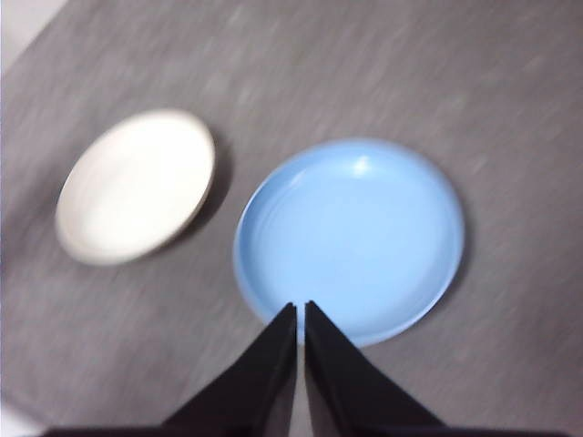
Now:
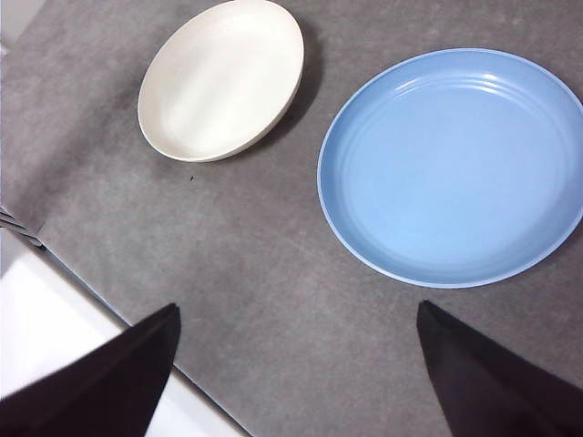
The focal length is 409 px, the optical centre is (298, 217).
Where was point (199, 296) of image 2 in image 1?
[131, 393]
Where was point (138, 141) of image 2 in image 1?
[60, 248]
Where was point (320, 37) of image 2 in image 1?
[227, 141]
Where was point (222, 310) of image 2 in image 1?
[155, 404]
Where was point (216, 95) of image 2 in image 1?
[137, 196]
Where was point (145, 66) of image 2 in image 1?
[63, 175]
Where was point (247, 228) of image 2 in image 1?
[175, 317]
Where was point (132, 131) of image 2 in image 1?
[53, 239]
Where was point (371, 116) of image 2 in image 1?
[277, 202]
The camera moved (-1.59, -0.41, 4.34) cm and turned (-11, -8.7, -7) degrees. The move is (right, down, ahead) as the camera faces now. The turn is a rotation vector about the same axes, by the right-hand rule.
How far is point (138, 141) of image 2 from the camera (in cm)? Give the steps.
In image 1: (60, 248)
Lens distortion: small
Without the rotation = (60, 248) rotated by (11, 8.7, 7) degrees = (138, 146)
Shift in y = 146 - 141 = 5 px, too small to triangulate
Depth by eye ≈ 48.3 cm
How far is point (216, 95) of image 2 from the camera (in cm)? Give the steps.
In image 1: (137, 196)
Lens distortion: small
Without the rotation = (137, 196) rotated by (11, 8.7, 7) degrees = (210, 103)
Shift in y = 103 - 95 = 8 px, too small to triangulate
Depth by eye ≈ 45.4 cm
